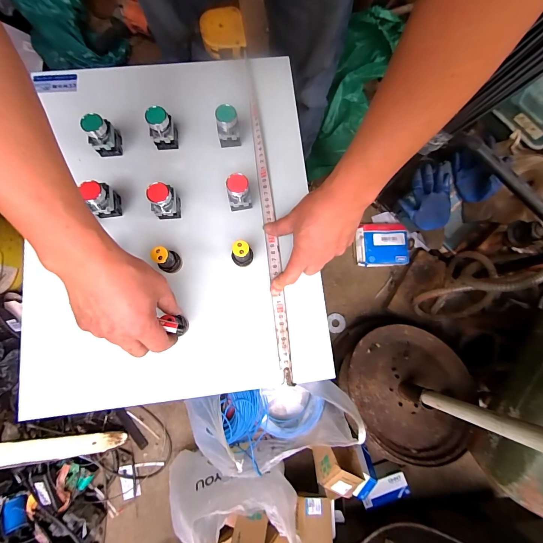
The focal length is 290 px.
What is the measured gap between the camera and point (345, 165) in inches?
11.67

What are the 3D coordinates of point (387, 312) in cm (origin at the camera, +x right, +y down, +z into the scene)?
(36.7, 13.1, 90.9)

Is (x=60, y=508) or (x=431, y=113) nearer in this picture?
(x=431, y=113)

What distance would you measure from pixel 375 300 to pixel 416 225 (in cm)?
27.0

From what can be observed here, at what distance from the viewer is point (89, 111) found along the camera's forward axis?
0.448 m

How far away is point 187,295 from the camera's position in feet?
1.343

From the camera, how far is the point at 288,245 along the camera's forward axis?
0.409m

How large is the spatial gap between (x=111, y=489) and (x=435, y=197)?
1236 millimetres

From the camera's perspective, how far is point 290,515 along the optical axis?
0.663 metres

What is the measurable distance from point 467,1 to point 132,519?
4.015 feet

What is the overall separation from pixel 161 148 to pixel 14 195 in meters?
0.239

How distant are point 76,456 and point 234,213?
86.7 cm

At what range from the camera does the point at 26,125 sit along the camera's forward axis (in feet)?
0.719

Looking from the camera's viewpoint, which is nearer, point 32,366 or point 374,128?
point 374,128

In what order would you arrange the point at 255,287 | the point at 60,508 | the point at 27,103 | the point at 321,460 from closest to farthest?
the point at 27,103, the point at 255,287, the point at 321,460, the point at 60,508

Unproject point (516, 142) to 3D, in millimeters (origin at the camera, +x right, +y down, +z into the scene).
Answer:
(630, -332, 743)

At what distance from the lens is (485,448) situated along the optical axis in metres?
0.550

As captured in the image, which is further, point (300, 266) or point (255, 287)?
point (255, 287)

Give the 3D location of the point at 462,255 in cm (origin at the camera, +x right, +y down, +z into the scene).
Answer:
(52.8, -4.4, 79.9)

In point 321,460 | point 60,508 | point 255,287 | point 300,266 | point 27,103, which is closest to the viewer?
point 27,103

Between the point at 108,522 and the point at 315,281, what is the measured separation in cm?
98.6

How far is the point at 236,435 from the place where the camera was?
2.229 feet

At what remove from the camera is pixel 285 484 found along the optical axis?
697 millimetres
